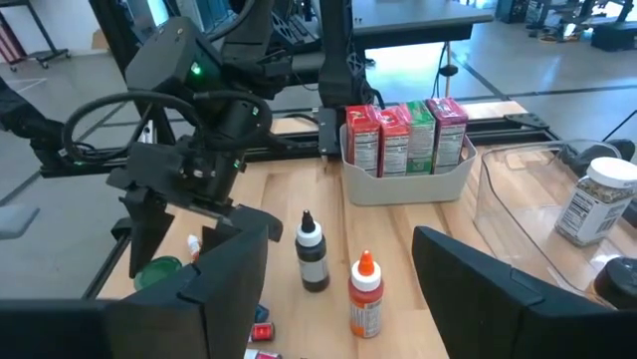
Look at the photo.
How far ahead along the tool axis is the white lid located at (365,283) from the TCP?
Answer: The white lid located at (365,283) is 149 millimetres ahead.
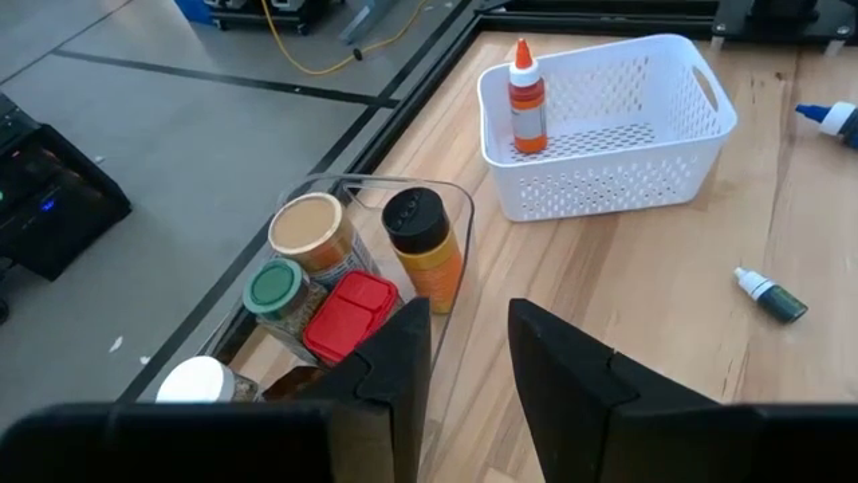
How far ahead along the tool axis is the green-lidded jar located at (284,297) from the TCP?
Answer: The green-lidded jar located at (284,297) is 162 millimetres ahead.
